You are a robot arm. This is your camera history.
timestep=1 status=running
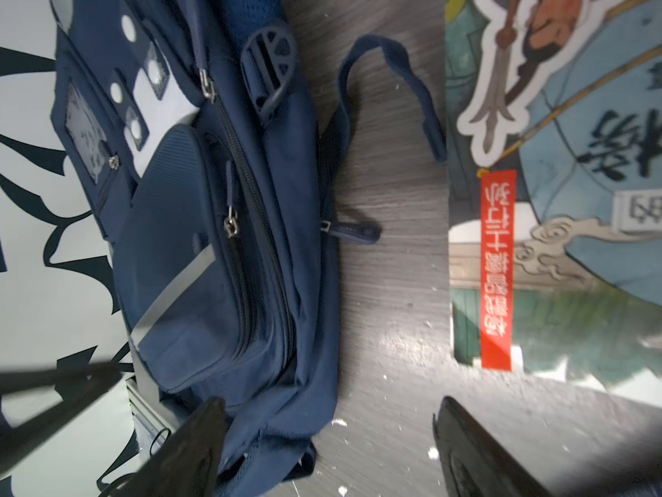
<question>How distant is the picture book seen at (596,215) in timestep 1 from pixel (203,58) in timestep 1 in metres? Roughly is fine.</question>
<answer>0.19 m</answer>
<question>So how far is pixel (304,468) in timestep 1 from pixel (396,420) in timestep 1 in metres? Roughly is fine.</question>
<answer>0.12 m</answer>
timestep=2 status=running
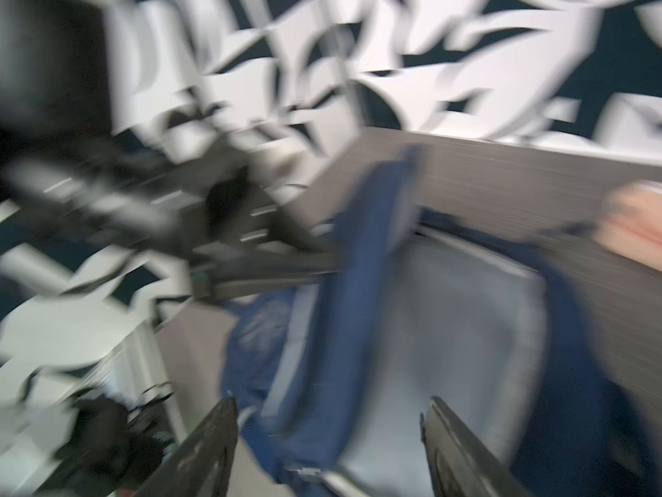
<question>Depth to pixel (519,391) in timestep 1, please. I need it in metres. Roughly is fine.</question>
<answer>0.13 m</answer>
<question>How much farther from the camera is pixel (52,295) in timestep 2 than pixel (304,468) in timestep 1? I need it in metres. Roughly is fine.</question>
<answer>0.27 m</answer>
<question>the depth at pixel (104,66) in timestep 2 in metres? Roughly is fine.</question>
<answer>0.15 m</answer>
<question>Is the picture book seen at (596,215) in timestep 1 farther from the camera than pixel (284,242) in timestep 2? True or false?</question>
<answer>false</answer>
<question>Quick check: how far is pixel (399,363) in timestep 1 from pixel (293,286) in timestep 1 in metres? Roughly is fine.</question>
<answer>0.08 m</answer>
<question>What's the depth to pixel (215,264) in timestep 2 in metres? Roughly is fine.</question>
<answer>0.15 m</answer>
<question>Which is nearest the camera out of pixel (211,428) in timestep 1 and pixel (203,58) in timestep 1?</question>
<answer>pixel (211,428) in timestep 1</answer>
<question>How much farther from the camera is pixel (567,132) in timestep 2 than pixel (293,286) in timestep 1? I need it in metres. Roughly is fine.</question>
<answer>0.32 m</answer>
